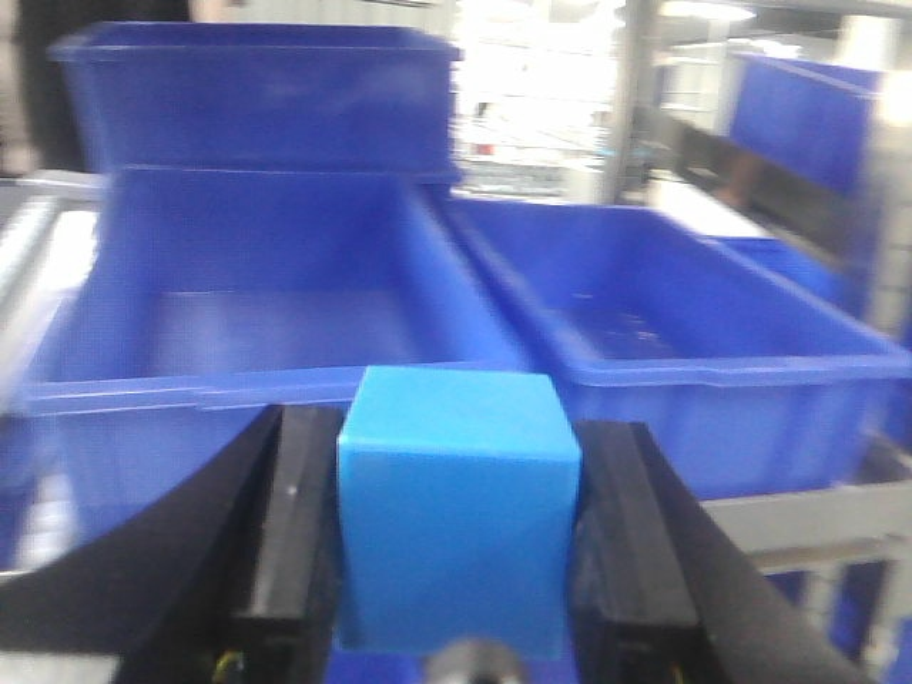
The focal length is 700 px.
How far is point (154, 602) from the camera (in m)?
0.07
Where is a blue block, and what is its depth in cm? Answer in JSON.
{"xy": [460, 459], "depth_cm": 9.8}
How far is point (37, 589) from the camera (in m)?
0.07
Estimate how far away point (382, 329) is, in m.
0.86
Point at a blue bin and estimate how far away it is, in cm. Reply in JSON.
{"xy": [758, 385], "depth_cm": 59.7}
